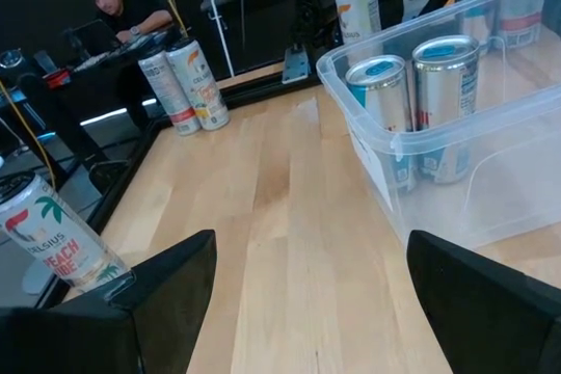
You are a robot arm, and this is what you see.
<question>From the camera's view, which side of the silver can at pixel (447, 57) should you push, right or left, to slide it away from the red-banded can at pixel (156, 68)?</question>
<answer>Left.</answer>
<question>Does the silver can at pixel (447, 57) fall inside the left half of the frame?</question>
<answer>No.</answer>
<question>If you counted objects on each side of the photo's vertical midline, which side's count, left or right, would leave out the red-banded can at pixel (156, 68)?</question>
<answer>Right.</answer>
